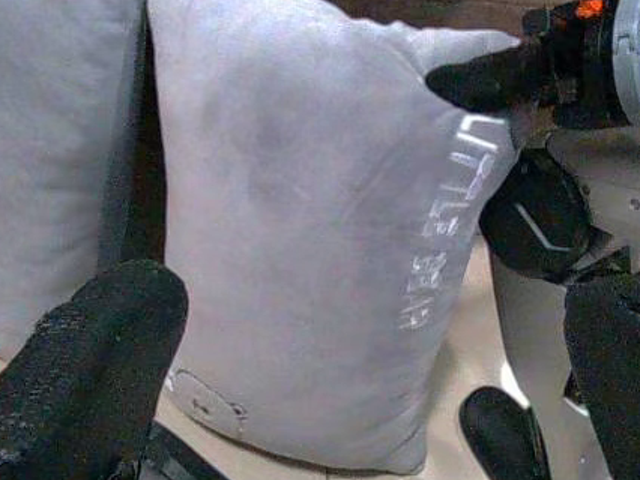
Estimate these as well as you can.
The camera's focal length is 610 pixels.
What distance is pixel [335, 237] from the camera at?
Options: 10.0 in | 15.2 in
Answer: 15.2 in
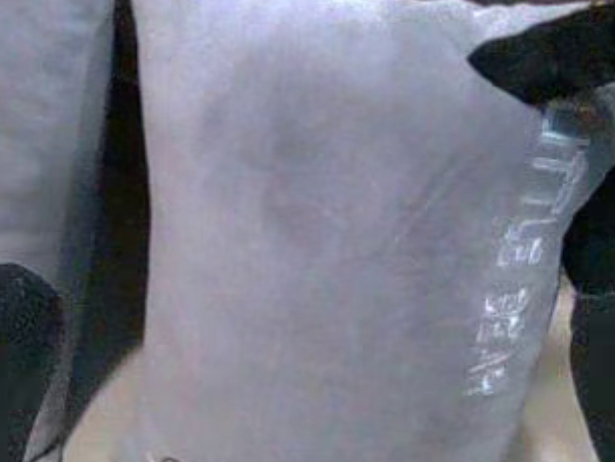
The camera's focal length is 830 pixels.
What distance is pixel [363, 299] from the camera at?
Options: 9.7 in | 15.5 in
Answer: 15.5 in
